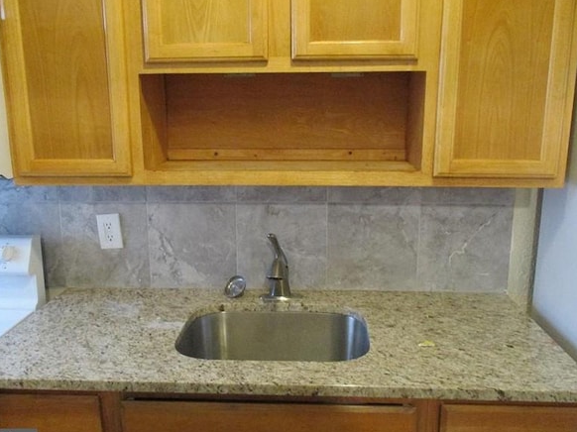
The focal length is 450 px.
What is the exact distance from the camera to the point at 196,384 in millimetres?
1066

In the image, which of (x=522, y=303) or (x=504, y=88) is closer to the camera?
(x=504, y=88)

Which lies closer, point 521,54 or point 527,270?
point 521,54

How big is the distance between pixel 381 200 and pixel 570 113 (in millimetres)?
610

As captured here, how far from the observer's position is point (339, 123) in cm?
158

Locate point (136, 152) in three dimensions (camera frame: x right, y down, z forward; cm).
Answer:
(-45, -19, 131)

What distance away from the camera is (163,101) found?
1549 mm

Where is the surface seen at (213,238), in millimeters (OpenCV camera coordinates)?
(-274, 82, 1636)

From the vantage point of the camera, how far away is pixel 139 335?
131 cm

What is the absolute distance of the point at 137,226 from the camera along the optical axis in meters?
1.64

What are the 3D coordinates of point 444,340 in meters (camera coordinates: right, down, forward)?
(0.44, 0.35, 1.28)

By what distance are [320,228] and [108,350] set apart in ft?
2.62

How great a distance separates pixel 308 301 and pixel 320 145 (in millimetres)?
549

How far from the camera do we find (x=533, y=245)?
1.61 m

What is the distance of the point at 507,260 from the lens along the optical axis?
1615 millimetres

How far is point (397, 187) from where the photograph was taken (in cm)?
159

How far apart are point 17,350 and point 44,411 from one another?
20 cm

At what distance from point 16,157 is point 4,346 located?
540mm

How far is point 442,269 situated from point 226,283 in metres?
0.79

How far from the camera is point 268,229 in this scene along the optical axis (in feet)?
5.34

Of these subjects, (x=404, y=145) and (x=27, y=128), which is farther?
(x=404, y=145)
